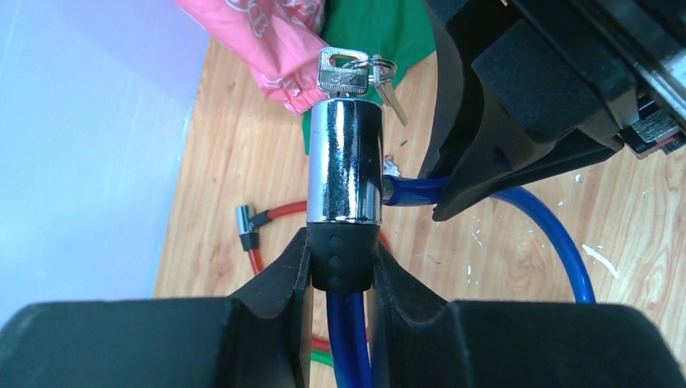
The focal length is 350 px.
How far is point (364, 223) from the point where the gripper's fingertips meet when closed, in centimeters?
4.6

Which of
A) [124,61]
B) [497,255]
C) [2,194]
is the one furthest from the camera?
[124,61]

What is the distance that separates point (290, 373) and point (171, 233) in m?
0.580

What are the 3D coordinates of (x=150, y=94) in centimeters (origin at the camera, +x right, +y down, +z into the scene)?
(-31.0, -16.2, 54.1)

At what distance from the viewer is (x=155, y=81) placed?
54.4cm

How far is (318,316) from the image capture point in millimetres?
416

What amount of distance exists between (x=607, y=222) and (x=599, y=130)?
10.63 inches

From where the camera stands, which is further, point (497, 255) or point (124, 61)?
point (124, 61)

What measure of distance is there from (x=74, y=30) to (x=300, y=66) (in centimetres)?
32.2

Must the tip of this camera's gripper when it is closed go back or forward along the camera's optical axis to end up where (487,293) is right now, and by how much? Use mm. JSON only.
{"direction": "forward", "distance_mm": 177}

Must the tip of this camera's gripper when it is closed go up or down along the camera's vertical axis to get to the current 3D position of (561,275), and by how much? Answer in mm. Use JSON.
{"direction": "down", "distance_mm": 48}

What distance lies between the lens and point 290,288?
0.088 m

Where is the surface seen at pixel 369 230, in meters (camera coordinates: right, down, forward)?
(0.006, 0.010, 0.106)

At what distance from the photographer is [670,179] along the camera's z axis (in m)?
0.270

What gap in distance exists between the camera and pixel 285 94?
42.8cm

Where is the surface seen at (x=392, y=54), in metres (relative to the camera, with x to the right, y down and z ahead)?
(0.050, -0.164, 0.399)

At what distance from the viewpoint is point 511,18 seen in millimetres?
76

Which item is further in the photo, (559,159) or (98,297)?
(98,297)

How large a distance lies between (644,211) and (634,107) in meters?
0.278

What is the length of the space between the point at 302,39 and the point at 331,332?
1.121 feet

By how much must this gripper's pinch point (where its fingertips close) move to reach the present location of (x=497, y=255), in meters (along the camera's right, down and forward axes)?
(0.140, 0.036, 0.177)

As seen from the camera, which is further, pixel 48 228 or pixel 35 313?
pixel 48 228

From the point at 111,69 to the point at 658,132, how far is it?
1.976 feet

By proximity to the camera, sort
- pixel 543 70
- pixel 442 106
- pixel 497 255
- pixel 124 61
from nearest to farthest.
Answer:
pixel 543 70 < pixel 442 106 < pixel 497 255 < pixel 124 61

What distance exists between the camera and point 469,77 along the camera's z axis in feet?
0.306

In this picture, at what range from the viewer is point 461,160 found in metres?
0.127

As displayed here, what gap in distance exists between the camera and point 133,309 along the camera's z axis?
34 millimetres
